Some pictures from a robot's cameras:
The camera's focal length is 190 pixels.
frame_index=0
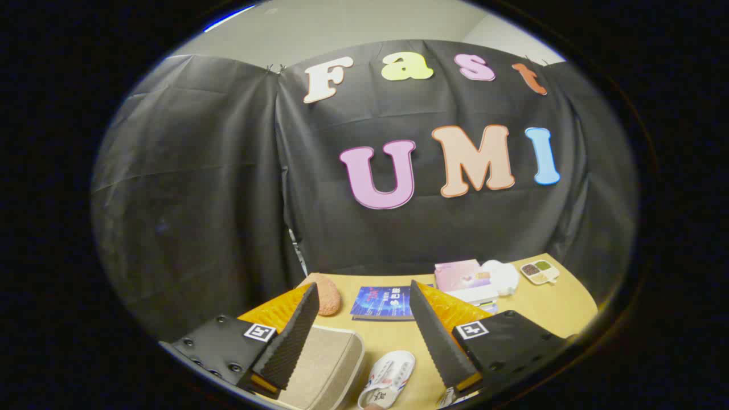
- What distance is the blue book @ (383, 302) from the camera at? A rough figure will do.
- 0.53 m.
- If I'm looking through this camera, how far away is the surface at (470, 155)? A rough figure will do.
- 0.70 m.
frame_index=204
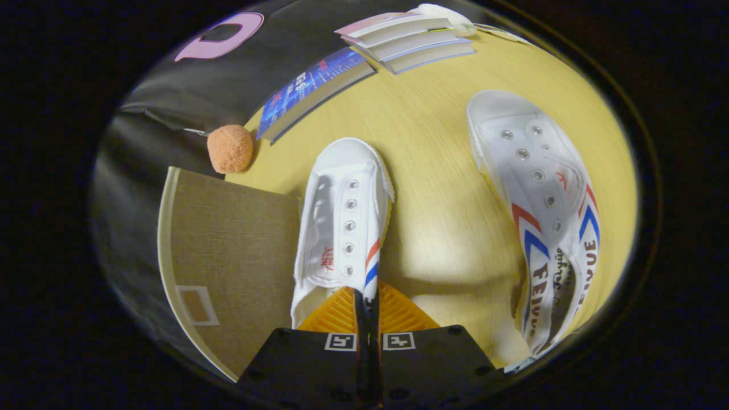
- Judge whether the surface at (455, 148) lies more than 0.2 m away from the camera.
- No.
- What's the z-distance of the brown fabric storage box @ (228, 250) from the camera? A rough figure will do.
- 0.12 m.
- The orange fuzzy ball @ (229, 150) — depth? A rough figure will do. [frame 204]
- 0.30 m.
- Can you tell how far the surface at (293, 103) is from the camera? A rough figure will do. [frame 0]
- 0.82 m.
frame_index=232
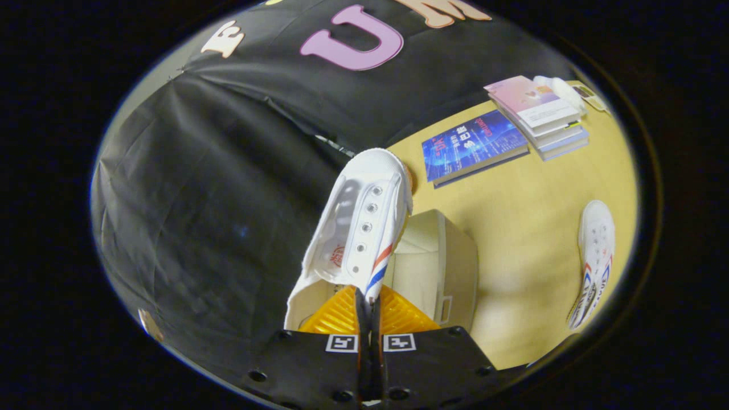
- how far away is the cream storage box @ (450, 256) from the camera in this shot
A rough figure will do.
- 0.19 m.
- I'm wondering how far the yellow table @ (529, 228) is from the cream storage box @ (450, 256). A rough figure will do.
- 0.19 m.
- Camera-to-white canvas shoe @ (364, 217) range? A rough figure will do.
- 0.14 m.
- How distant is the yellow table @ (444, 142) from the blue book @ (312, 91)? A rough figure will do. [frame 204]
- 0.24 m.
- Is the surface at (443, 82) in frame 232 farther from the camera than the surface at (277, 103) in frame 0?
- No.
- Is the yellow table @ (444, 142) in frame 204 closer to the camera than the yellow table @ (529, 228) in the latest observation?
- Yes.
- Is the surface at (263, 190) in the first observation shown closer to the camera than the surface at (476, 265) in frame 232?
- No.
